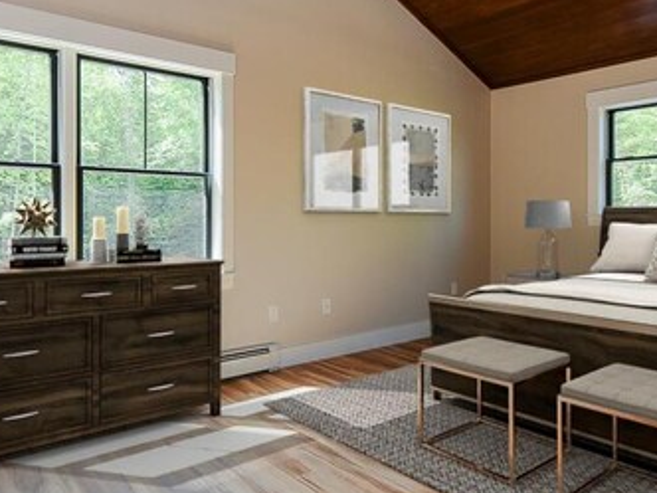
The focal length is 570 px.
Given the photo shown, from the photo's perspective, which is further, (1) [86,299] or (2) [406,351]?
(2) [406,351]

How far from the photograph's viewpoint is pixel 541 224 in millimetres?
4898

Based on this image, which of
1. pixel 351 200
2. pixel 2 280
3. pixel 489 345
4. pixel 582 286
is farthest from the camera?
pixel 351 200

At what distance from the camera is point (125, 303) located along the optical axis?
280 centimetres

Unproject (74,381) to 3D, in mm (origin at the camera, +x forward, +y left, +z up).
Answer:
(2638, 1212, -636)

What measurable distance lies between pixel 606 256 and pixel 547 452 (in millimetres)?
2061

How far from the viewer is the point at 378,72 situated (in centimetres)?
487

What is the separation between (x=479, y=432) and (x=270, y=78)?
270 centimetres

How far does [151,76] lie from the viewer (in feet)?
11.7

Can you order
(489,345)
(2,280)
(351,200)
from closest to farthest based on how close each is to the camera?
(2,280), (489,345), (351,200)

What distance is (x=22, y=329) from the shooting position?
8.11 feet

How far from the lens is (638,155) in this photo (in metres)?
5.06

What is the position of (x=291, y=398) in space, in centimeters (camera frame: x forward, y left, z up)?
(351, 24, -93)

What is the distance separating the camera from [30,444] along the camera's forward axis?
2.50 meters

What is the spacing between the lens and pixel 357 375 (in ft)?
13.4

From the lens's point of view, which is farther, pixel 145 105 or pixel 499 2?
pixel 499 2

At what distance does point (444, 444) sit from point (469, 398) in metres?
0.57

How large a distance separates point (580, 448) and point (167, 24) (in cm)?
333

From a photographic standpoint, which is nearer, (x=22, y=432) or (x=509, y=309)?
(x=22, y=432)

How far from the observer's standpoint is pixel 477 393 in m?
3.19

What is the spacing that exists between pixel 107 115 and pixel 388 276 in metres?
2.73

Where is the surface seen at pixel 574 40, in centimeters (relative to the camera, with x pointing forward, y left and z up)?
(493, -207, 175)

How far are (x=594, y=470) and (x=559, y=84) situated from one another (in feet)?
12.6
